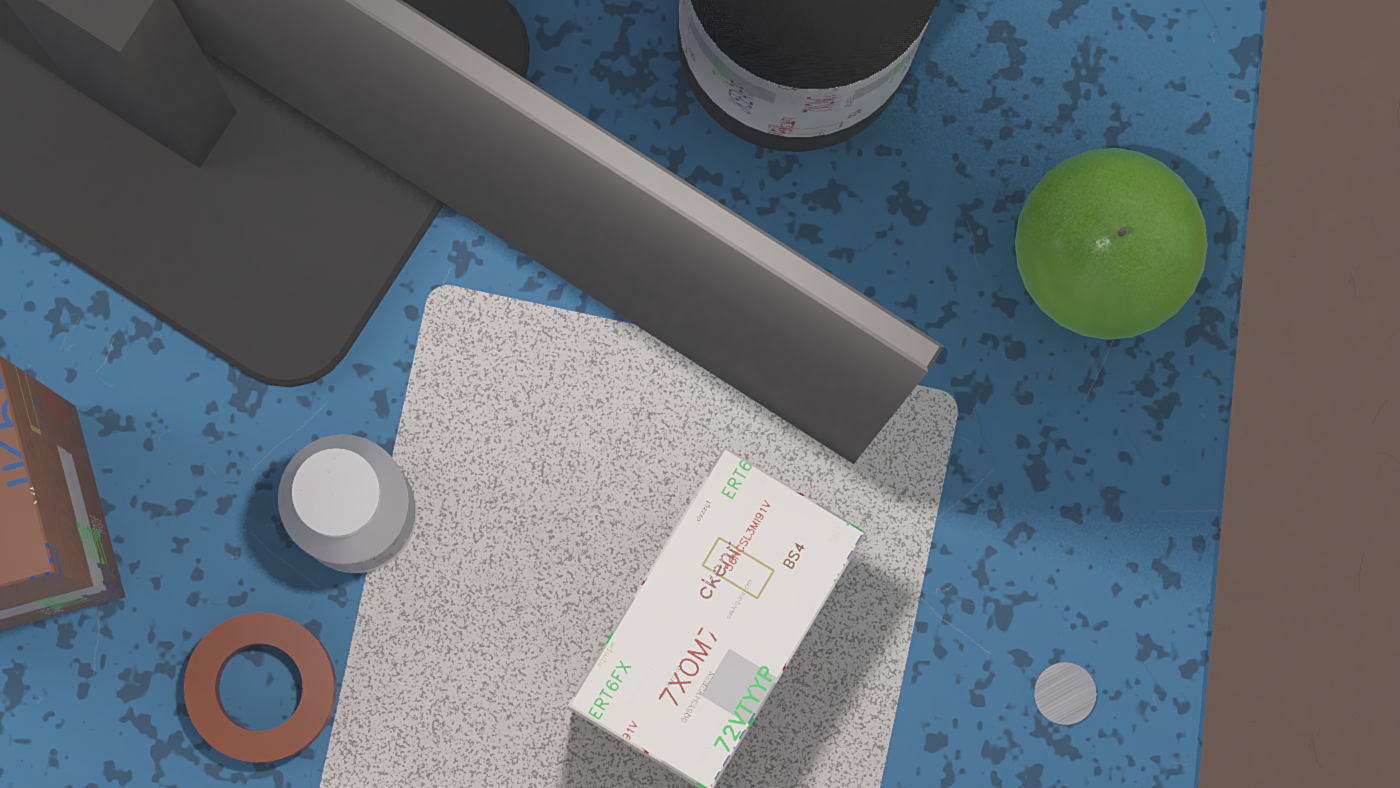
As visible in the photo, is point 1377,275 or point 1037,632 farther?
point 1377,275

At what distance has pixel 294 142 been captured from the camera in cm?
165.4

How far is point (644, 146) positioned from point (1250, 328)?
1.00m

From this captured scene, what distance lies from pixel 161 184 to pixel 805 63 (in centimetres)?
30.4

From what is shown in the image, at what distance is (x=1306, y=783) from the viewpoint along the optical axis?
258.3 cm

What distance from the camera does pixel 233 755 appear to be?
1626 millimetres

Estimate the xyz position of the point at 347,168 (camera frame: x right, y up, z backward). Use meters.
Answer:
(-0.131, 0.084, -1.654)

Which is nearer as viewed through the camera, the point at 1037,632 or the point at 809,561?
the point at 809,561

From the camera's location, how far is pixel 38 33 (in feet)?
4.95

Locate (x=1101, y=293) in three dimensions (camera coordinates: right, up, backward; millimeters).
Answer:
(144, 36, -1607)

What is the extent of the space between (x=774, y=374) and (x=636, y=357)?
0.27 metres

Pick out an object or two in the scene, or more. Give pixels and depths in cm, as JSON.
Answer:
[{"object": "bottle", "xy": [347, 503], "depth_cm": 153.1}, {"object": "box", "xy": [716, 620], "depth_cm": 149.2}]

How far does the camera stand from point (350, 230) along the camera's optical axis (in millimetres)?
1652

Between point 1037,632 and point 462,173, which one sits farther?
point 1037,632

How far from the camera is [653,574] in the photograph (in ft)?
4.90

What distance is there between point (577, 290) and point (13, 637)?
245mm

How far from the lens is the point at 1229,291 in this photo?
1667 mm

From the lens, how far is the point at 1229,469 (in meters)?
2.60
